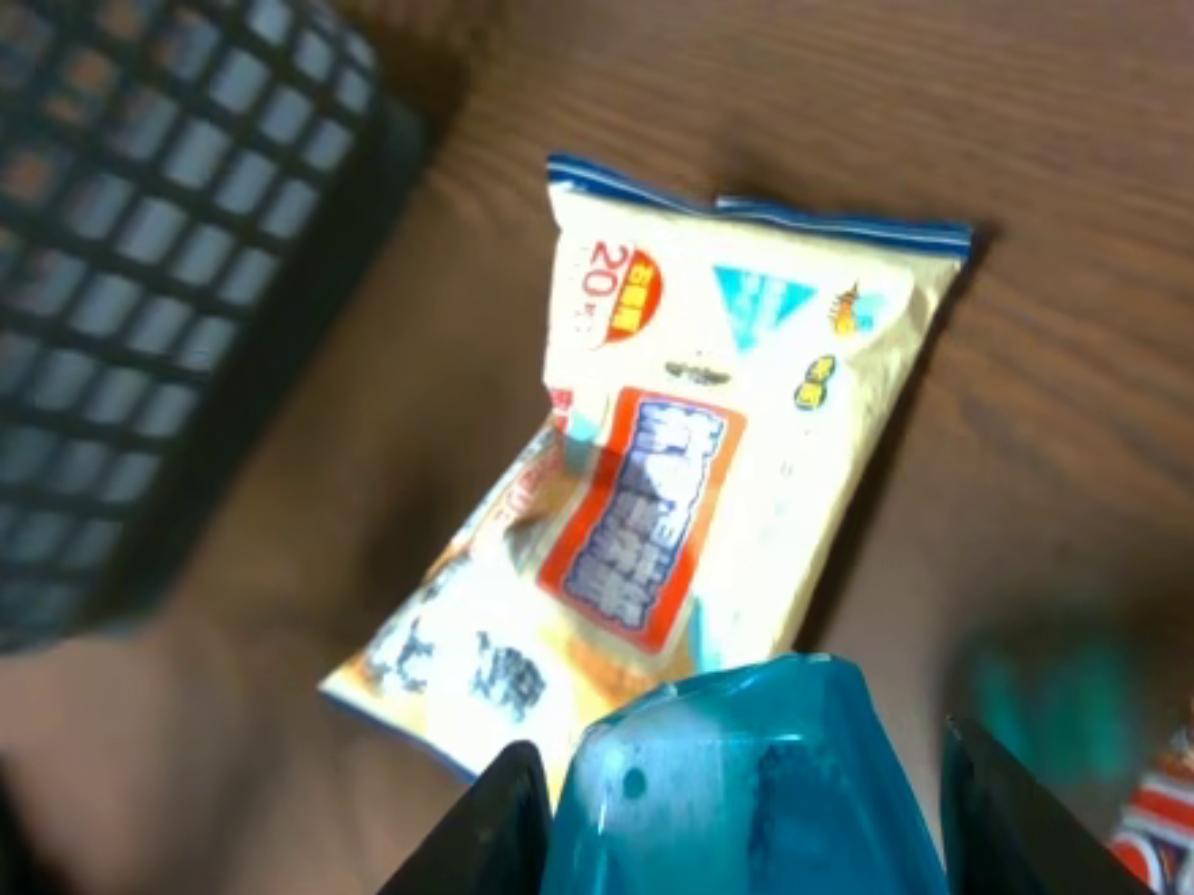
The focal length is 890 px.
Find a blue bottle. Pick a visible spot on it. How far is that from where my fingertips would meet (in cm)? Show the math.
Where the fingertips would meet: at (721, 809), depth ≈ 9.5 cm
Blue bottle: at (741, 866), depth ≈ 7.5 cm
Forward = object depth − fingertip depth = 7.5 − 9.5 = -2.0 cm
Right of the fingertips ≈ 0.2 cm
Down from the fingertips ≈ -0.3 cm
Distance = √(forward² + right² + down²) = √((-2.0)² + 0.2² + (-0.3)²) = 2.0 cm
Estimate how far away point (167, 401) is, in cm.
39.4
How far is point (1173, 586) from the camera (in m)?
0.226
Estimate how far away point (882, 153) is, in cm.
30.7
